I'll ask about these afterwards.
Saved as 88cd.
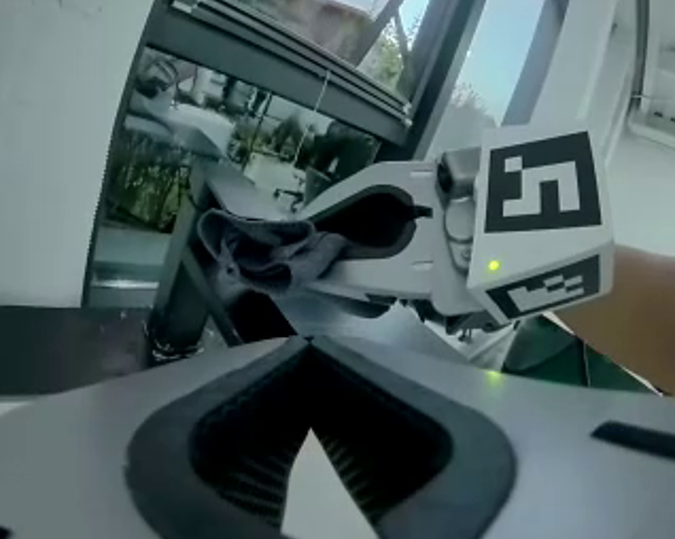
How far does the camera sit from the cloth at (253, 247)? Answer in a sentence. From the lens, the cloth at (253, 247) is about 17.8 centimetres away.
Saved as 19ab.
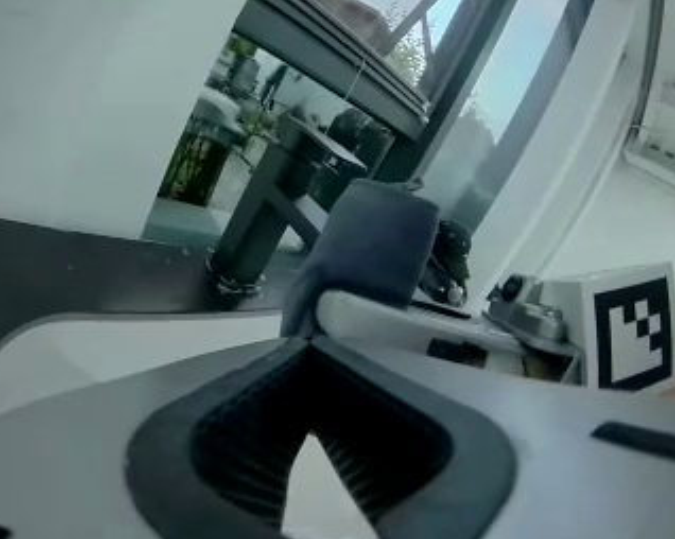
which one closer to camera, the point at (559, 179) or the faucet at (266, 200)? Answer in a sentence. Measured from the camera, the closer of the point at (559, 179) and the faucet at (266, 200) is the faucet at (266, 200).
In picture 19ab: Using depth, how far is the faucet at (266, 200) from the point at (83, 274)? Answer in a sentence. The distance of the faucet at (266, 200) from the point at (83, 274) is about 17.4 centimetres.
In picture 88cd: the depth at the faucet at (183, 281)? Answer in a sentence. The faucet at (183, 281) sits 25.8 centimetres from the camera.
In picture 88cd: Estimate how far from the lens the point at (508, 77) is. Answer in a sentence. The z-distance from the camera to the point at (508, 77) is 120.1 centimetres.
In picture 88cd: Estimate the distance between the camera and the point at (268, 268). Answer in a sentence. In camera coordinates, the point at (268, 268) has a depth of 18.1 centimetres.
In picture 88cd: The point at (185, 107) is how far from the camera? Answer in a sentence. The estimated depth of the point at (185, 107) from the camera is 56.5 centimetres.
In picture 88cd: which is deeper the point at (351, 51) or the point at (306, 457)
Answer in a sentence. Depth comparison of the point at (351, 51) and the point at (306, 457): the farther is the point at (351, 51).
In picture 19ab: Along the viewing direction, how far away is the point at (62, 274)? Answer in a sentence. The distance between the camera and the point at (62, 274) comes out to 21.4 centimetres.
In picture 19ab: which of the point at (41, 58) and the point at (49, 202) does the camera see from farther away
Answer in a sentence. Out of the point at (41, 58) and the point at (49, 202), the one further from the camera is the point at (49, 202).
